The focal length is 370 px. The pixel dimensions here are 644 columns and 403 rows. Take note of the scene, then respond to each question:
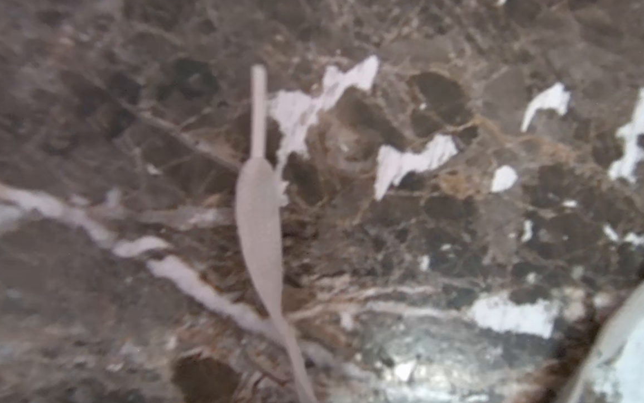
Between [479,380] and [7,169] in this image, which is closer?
[7,169]

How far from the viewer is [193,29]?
0.08 metres

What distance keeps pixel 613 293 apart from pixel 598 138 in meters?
0.04

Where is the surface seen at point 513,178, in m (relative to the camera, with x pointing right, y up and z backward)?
(0.046, 0.005, -0.093)

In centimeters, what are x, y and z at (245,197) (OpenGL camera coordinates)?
(-1.8, 0.1, -8.6)

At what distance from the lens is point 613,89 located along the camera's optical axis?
0.09 m

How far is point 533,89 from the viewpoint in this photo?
0.09 metres

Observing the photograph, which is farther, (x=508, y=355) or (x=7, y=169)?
(x=508, y=355)

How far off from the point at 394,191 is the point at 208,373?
0.205 feet

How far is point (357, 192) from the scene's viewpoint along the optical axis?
0.09m

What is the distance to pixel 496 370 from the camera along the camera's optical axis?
0.10 metres

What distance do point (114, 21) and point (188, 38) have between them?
1.5cm

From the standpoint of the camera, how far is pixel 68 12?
0.250 feet

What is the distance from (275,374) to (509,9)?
9.8cm

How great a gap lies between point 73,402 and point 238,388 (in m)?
0.04

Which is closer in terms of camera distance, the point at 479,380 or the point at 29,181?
the point at 29,181

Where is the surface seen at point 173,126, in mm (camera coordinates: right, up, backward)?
(-33, 15, -82)

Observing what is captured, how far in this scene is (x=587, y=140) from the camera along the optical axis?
0.09 metres

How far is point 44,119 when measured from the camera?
0.08 metres

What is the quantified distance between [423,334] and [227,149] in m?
0.07

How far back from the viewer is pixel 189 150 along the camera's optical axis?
0.08m
